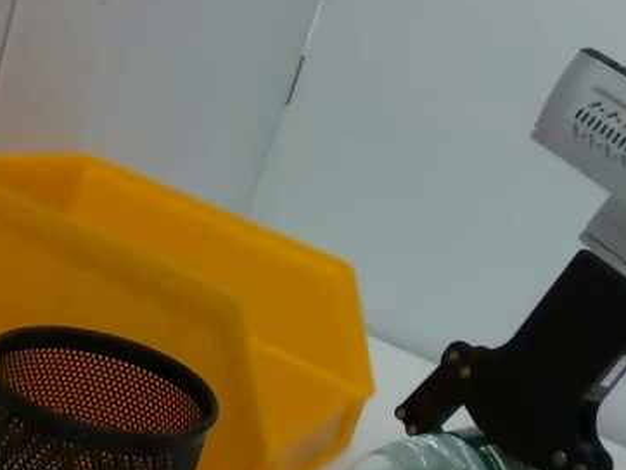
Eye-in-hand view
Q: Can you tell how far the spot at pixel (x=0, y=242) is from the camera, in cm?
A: About 49.3 centimetres.
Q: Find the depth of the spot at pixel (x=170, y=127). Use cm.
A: About 72.9 centimetres.
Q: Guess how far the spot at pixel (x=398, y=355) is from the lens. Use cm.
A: About 85.5 centimetres.
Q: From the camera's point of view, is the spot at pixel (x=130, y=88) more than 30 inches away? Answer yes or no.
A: No.
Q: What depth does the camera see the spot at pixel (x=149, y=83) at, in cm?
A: About 67.8 centimetres.
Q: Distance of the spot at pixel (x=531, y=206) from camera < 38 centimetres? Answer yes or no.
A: No.
